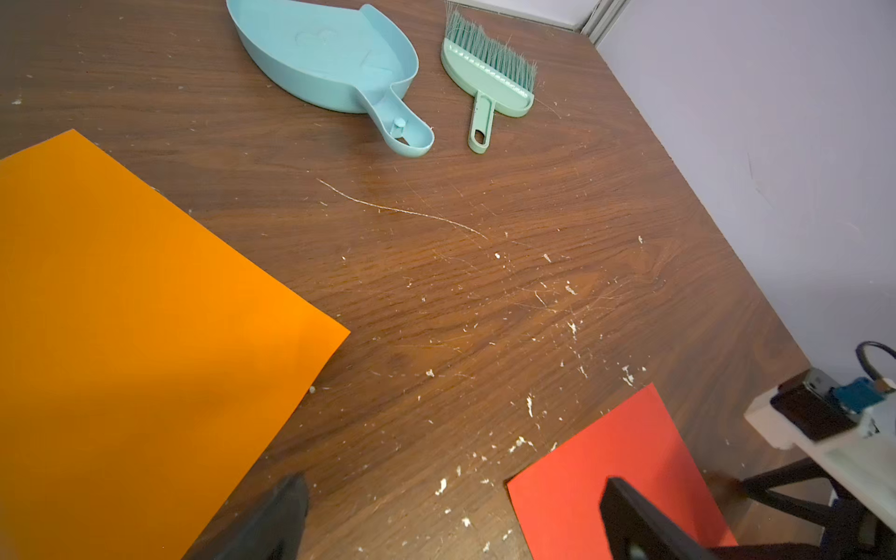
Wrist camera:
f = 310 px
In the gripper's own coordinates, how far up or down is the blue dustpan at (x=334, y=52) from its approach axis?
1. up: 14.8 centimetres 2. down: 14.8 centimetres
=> 1.
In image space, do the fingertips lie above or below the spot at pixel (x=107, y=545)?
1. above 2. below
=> 1.
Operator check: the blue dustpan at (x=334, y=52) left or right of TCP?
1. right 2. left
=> 2.
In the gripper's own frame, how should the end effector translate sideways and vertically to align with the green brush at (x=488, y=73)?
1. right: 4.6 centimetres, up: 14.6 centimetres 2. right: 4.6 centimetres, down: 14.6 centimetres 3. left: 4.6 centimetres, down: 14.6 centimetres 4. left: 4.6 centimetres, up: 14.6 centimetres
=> 1.
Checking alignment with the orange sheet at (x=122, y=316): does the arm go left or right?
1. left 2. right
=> 1.
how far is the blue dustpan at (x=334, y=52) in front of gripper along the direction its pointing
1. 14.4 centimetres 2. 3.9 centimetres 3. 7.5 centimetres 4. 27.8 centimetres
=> 4.
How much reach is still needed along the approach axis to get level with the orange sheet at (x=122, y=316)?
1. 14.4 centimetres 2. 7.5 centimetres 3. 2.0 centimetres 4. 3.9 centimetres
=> 2.
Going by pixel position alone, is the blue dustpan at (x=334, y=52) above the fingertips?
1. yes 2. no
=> 1.
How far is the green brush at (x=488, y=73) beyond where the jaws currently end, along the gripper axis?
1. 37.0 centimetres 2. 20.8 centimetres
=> 1.
